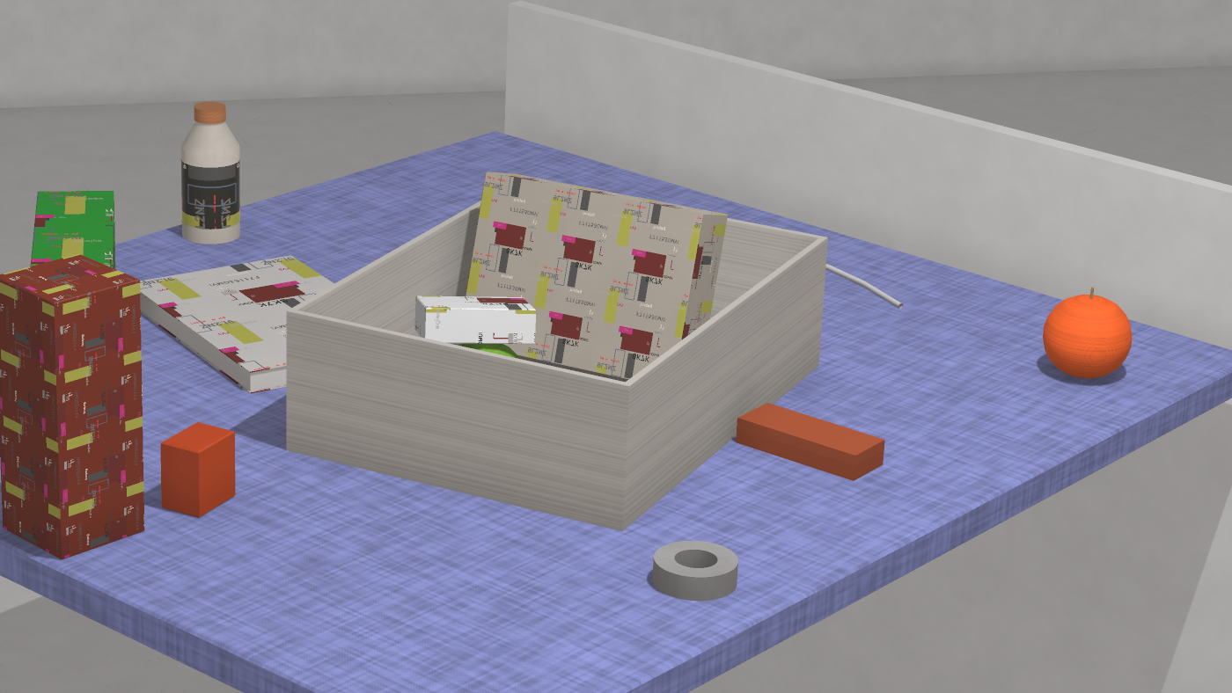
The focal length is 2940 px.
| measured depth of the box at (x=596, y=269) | 2.49m |
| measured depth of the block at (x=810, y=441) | 2.37m |
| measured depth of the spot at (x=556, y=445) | 2.25m |
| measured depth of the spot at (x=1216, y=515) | 2.75m |
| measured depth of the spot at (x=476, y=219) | 2.58m |
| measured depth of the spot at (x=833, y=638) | 3.10m |
